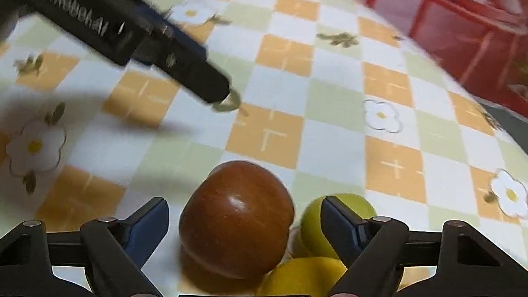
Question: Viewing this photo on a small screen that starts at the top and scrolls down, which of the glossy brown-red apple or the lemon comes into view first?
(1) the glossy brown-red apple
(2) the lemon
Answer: 1

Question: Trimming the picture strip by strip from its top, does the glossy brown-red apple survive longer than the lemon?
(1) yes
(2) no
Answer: 2

